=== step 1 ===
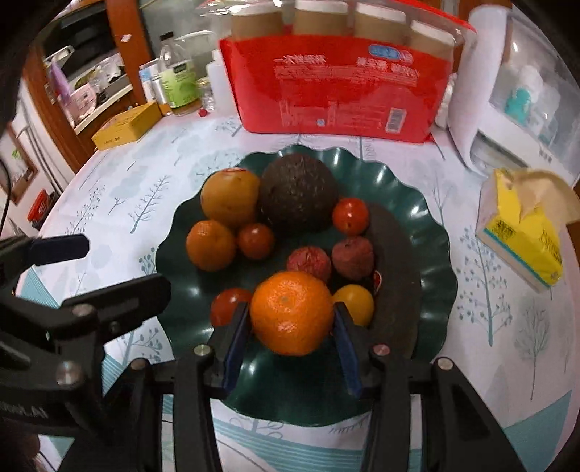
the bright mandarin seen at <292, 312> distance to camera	4.0 inches
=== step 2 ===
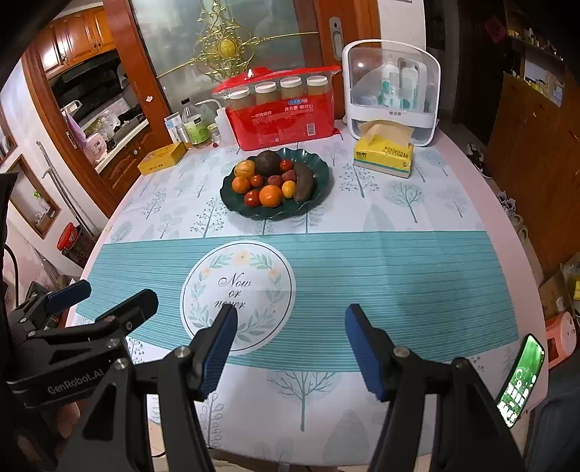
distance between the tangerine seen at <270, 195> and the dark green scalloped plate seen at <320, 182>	4.3 inches
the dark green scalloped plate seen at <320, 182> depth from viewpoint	17.4 inches
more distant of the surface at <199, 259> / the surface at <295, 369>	the surface at <199, 259>
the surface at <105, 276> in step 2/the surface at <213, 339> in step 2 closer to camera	the surface at <213, 339> in step 2
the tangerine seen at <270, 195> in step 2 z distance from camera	16.4 inches
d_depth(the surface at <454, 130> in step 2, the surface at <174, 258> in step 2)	62.1 inches
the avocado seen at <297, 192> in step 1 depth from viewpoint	5.7 inches
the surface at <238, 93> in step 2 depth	17.6 inches
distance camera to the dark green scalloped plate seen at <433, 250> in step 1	6.1 inches
